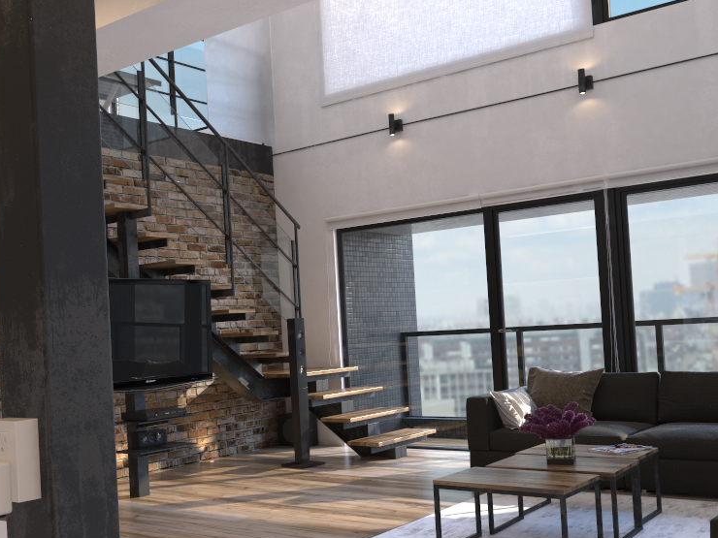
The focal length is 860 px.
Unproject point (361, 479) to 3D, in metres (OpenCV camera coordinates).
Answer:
(0.02, 1.52, 6.17)

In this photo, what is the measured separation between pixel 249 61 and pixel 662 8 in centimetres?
376

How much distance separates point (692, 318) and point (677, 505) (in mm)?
1884

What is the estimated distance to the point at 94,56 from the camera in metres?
1.10

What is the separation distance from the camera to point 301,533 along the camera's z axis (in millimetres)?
4581

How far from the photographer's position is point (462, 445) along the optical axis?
7.36 meters

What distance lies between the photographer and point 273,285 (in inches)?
274

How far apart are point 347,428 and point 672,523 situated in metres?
3.44

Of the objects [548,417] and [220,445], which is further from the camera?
[220,445]

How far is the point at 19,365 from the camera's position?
40.6 inches

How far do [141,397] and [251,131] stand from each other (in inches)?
128

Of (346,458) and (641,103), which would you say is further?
(346,458)

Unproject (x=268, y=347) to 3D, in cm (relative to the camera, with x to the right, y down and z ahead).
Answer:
(-88, 76, 829)

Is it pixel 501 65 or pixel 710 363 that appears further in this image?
pixel 501 65

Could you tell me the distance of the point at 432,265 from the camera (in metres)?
7.58

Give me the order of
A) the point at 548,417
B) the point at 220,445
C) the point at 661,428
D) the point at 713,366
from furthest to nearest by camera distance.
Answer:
the point at 220,445, the point at 713,366, the point at 661,428, the point at 548,417

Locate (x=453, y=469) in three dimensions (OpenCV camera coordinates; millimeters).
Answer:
(706, 1501, 6410)

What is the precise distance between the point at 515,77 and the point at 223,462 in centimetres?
403

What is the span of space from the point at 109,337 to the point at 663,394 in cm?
539

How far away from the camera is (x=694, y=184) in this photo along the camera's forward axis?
6.35m

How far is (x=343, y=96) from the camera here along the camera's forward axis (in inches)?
319

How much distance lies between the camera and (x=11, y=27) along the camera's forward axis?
1054 mm

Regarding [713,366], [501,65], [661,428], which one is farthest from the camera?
[501,65]
